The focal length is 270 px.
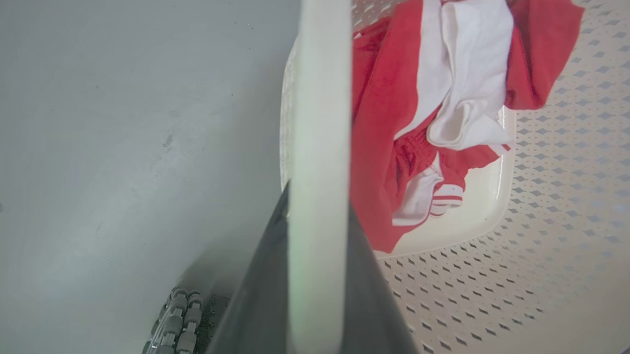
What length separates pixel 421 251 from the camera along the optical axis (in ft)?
0.911

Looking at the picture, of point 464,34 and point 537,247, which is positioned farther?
point 537,247

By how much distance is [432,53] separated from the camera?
151mm

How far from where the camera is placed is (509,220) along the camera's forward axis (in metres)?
0.293

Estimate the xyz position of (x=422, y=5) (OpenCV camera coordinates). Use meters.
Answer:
(0.062, -0.099, 0.145)

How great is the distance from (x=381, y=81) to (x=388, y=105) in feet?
0.049

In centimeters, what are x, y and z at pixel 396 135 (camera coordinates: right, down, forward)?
(5.1, -2.6, 16.4)

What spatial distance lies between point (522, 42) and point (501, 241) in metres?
0.209

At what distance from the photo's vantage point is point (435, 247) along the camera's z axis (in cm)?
28.2

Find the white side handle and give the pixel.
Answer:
[323, 88]

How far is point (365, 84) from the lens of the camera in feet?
0.545

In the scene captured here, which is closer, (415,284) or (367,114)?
(367,114)

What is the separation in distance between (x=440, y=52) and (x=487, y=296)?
0.691 feet

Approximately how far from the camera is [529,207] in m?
0.282

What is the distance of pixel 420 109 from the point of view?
158mm

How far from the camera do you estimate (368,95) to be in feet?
0.517

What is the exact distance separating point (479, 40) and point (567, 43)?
66 mm
